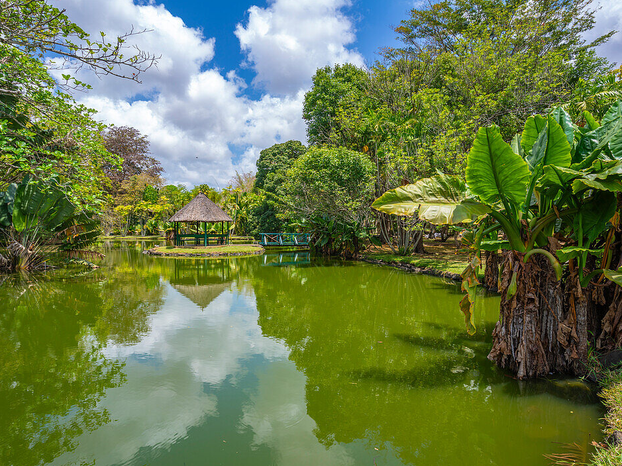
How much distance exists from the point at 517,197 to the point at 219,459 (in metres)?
3.42

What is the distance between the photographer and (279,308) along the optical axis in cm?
674

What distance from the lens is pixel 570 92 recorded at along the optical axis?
493 inches

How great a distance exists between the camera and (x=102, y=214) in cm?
644

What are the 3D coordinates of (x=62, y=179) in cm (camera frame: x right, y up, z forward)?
(-368, 79, 489)

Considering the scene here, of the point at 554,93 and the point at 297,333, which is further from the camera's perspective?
the point at 554,93

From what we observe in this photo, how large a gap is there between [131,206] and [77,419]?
29164 millimetres

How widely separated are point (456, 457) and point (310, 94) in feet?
70.2

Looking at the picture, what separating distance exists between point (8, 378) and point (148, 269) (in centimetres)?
907

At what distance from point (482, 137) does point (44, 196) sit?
1118cm

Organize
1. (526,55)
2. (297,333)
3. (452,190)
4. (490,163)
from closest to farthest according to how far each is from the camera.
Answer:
(490,163), (452,190), (297,333), (526,55)

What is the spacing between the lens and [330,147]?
52.4 feet

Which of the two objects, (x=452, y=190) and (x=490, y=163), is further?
(x=452, y=190)

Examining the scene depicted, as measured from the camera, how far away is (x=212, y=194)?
30322 millimetres

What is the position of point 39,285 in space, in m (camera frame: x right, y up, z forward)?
(-7.02, -1.37, 8.52)

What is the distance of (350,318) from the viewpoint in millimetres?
5847

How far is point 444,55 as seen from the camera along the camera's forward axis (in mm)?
13337

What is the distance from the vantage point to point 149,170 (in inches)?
1310

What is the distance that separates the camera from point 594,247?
143 inches

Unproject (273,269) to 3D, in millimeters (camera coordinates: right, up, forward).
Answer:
(-1409, -1418, 12428)

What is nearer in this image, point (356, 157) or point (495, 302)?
point (495, 302)

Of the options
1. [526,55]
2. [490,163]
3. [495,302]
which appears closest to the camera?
[490,163]

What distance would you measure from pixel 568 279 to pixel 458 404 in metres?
1.76
